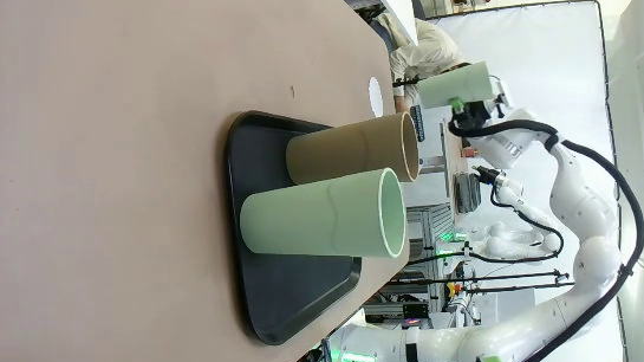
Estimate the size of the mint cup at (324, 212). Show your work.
Physical span ≈ 17.4 cm
Edge pixels: (240, 212), (404, 212)
Span in the image = 404 − 240 = 164 px
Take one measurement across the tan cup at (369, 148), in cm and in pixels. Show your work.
Physical span ≈ 16.8 cm
Edge pixels: (286, 150), (416, 147)
Span in the image = √((416 − 286)² + (150 − 147)²) = 130 px
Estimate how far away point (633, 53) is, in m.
3.204
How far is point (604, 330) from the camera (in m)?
3.116
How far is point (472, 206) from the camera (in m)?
2.623
